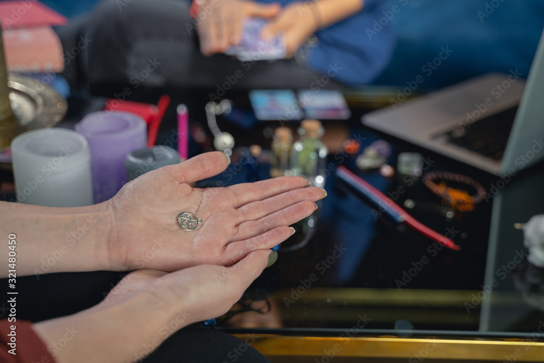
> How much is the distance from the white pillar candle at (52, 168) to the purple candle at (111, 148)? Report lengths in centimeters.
About 7.3cm
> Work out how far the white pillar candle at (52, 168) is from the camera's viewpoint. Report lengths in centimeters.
About 60.9cm
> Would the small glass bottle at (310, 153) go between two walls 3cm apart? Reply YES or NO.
NO
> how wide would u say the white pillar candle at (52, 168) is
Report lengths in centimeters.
About 8.3cm
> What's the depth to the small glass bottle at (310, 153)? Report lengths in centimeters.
About 73.4cm
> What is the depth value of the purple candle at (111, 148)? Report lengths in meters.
About 0.665m
